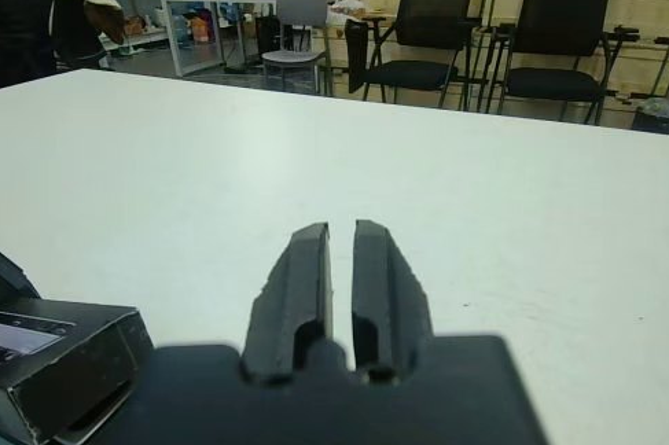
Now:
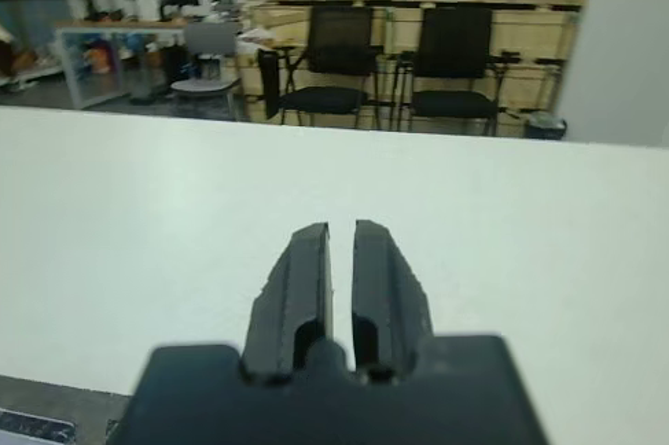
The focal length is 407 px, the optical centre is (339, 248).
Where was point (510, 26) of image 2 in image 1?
[629, 0]
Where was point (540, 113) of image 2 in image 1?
[656, 99]
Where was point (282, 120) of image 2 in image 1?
[365, 94]
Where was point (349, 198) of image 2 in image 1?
[416, 181]
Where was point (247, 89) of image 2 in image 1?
[334, 62]
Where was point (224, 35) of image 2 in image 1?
[316, 5]
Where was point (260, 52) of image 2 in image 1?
[349, 23]
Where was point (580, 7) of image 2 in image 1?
out of view
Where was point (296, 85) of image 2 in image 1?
[382, 59]
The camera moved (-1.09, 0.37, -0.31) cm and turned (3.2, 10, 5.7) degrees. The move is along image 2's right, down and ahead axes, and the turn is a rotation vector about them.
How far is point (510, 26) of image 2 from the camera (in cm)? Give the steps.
Same point in image 1: (629, 0)
Lens distortion: small
Corrected for the turn = (629, 0) rotated by (-3.2, -10, -5.7) degrees = (505, 30)
Parallax in x = 505 - 510 = -5 px, too small to triangulate
Estimated depth ≈ 249.3 cm
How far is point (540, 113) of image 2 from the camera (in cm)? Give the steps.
Same point in image 1: (656, 99)
Lens distortion: small
Corrected for the turn = (656, 99) rotated by (-3.2, -10, -5.7) degrees = (537, 115)
Parallax in x = 537 - 540 = -3 px, too small to triangulate
Estimated depth ≈ 264.1 cm
